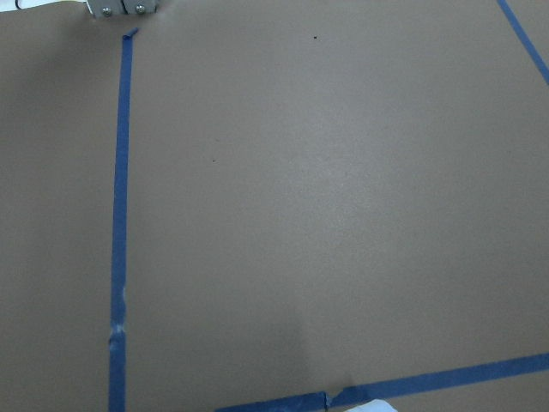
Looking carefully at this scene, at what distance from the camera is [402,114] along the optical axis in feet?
1.17

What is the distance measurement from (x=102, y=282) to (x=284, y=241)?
0.429ft

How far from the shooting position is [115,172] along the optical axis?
1.046 ft

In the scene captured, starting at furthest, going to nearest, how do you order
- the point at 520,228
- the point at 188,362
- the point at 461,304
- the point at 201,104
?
the point at 201,104, the point at 520,228, the point at 461,304, the point at 188,362

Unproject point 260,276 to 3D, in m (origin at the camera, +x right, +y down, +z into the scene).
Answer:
(-0.011, 0.051, 0.280)

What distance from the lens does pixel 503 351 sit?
25.9cm

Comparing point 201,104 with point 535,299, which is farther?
point 201,104

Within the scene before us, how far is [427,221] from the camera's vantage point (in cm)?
30.4

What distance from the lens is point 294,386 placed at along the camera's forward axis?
0.25m

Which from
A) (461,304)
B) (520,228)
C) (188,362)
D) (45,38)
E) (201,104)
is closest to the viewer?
(188,362)

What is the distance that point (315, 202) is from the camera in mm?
310

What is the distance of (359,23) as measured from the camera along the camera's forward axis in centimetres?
41.3

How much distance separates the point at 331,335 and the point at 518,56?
340 millimetres

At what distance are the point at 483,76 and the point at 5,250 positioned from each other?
434mm

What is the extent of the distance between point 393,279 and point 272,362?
0.335 ft

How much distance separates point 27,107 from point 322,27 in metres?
0.29

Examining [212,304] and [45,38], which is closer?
[212,304]

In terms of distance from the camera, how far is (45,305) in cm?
26.6

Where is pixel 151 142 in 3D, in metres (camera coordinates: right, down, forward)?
(-0.104, -0.052, 0.334)

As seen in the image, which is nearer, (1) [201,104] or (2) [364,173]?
(2) [364,173]

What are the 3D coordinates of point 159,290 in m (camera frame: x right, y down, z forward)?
(-0.080, 0.059, 0.273)

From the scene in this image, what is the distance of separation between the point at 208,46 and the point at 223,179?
156mm

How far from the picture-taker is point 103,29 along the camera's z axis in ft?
1.31
